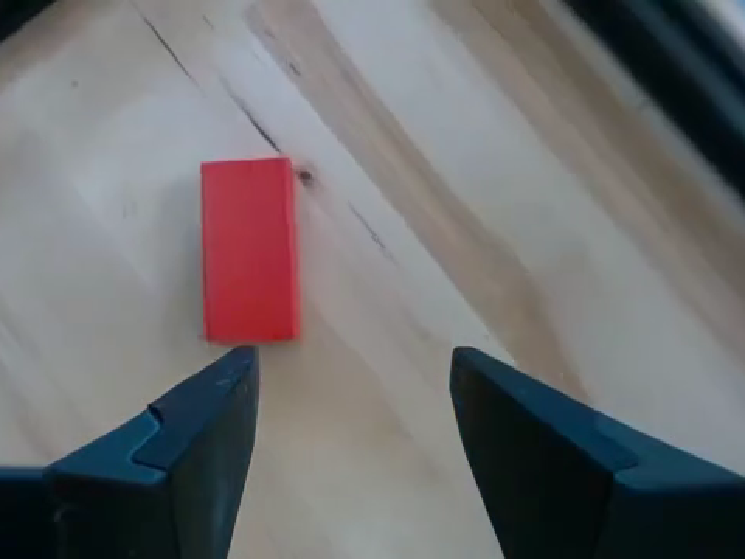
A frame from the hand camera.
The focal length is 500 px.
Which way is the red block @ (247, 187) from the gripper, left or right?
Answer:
Left
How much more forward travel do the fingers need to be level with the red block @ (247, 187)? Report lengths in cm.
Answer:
About 7.1 cm
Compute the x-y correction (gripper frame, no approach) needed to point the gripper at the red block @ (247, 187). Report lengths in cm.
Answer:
Left by 3.4 cm, then up by 2.9 cm
